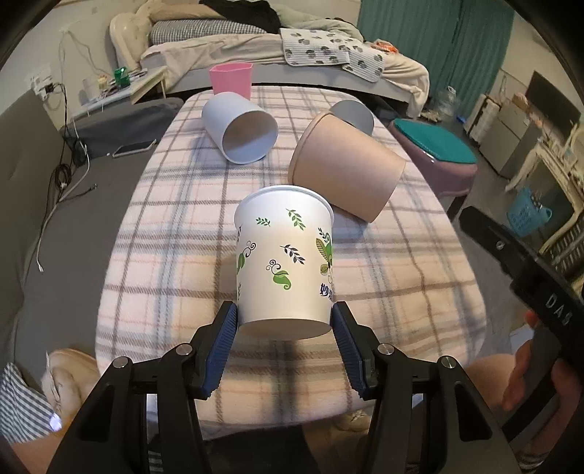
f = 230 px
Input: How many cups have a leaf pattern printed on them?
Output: There is one cup with a leaf pattern.
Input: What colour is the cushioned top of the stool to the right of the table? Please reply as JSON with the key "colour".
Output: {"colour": "teal"}
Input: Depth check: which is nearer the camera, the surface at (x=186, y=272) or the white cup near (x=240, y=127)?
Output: The surface at (x=186, y=272) is in front.
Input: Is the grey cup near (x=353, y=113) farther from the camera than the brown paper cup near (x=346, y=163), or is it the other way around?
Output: That's the grey cup.
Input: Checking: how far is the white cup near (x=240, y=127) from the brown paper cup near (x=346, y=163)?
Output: Close to 151 millimeters.
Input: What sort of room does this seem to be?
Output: It looks like a bedroom, with a bed at the back and curtains behind it.
